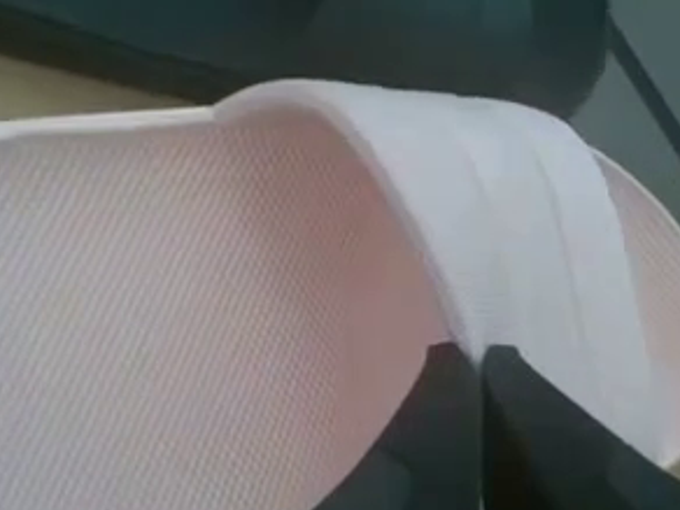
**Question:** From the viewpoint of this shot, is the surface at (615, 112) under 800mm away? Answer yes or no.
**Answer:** No.

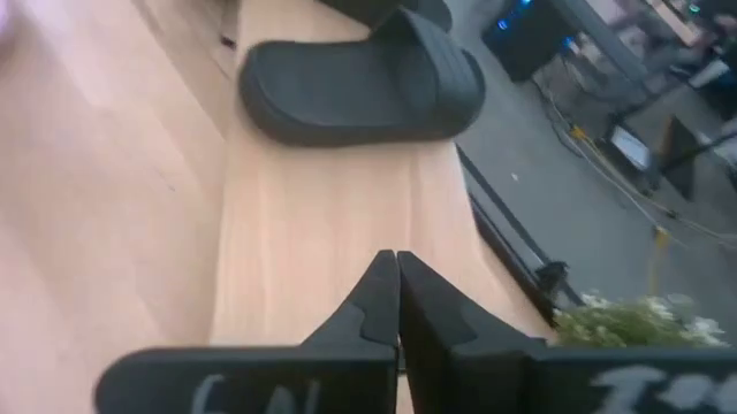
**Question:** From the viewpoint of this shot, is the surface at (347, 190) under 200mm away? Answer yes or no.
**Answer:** No.

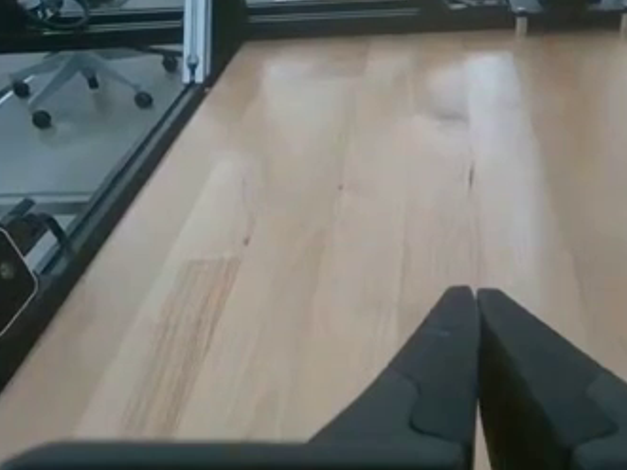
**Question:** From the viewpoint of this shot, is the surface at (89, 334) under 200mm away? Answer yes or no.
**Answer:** No.

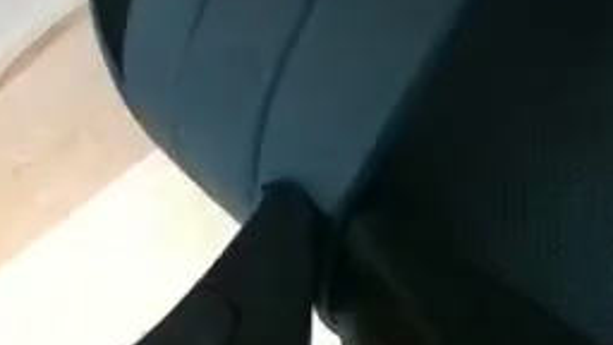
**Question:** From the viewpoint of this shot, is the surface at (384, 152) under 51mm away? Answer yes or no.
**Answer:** No.

